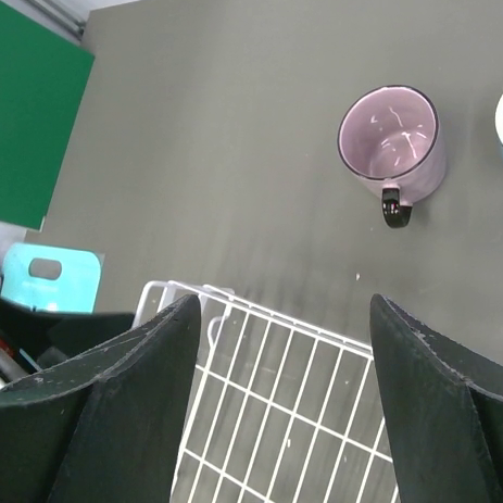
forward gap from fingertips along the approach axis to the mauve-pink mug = 29.6 cm.
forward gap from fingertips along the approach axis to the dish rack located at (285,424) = 6.2 cm.
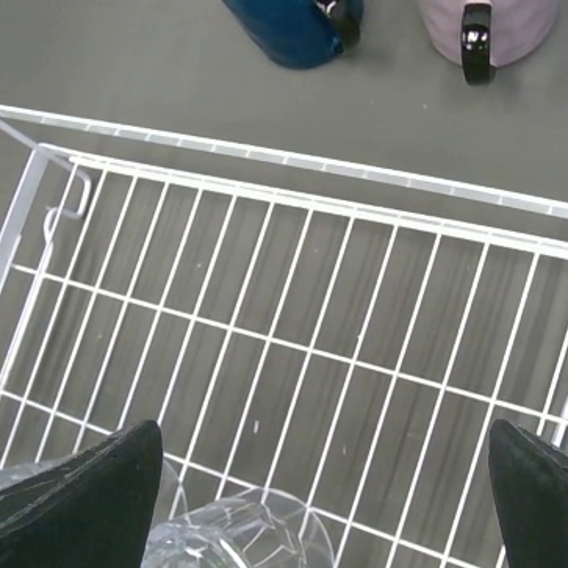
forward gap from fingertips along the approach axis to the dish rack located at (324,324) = 18.8 cm.
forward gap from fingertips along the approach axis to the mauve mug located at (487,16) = 25.8 cm.
